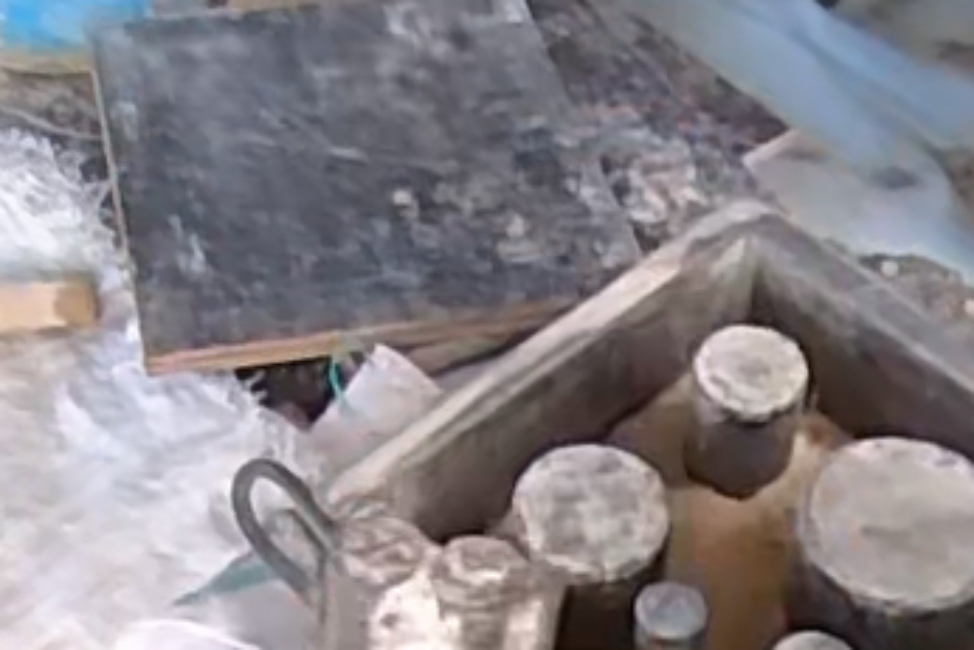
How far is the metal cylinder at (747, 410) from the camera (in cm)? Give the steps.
Edge pixels: (745, 324), (745, 498)
Physical size ≈ 7.1 cm
Size in the image = 498 - 324 = 174 px
Focal length ≈ 1670 px
Depth = focal length · physical size / size in the image = 1670 · 7.1 / 174 = 68.1 cm
